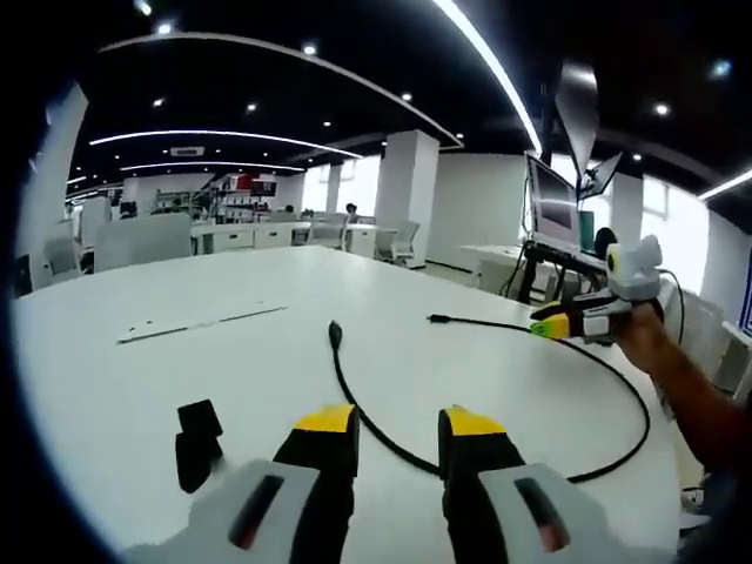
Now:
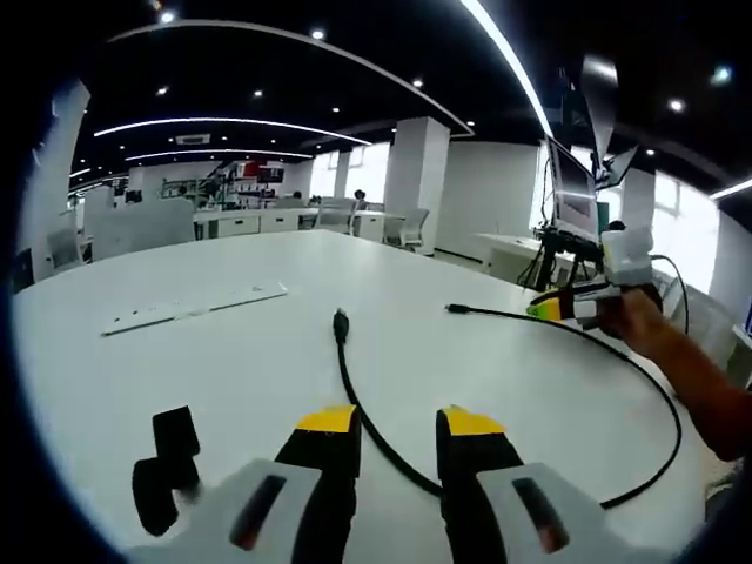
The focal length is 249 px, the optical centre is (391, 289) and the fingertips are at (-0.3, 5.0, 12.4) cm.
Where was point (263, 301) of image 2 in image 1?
[267, 314]
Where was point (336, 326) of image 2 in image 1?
[331, 335]
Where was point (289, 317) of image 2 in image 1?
[289, 329]
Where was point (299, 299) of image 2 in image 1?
[297, 312]
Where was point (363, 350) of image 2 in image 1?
[357, 357]
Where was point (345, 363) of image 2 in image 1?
[340, 367]
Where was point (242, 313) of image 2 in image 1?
[247, 324]
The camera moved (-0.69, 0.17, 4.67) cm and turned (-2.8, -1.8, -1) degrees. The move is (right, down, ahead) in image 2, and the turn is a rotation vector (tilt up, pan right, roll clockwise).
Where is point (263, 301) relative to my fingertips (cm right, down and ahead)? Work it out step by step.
Match in image 1: (267, 314)
Lens distortion: too large to triangulate
Estimated depth ≈ 30.8 cm
Right of the camera ≈ -17.5 cm
Down from the camera ≈ 1.7 cm
Offset = (right, down, depth) − fingertips = (-17.5, 1.7, 30.8) − (-0.3, 5.0, 12.4) = (-17.2, -3.3, 18.4) cm
Between the fingers? no
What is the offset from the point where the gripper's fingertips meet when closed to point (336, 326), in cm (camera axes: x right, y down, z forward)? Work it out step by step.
Match in image 1: (331, 335)
Lens distortion: small
Corrected for the turn = (331, 335) rotated by (2.8, 1.8, 1) degrees = (339, 321)
Shift in y = 321 − 326 = -5 px, too small to triangulate
Estimated depth ≈ 25.4 cm
Right of the camera ≈ -5.7 cm
Down from the camera ≈ 3.9 cm
Offset = (right, down, depth) − fingertips = (-5.7, 3.9, 25.4) − (-0.3, 5.0, 12.4) = (-5.4, -1.1, 13.0) cm
Between the fingers? no
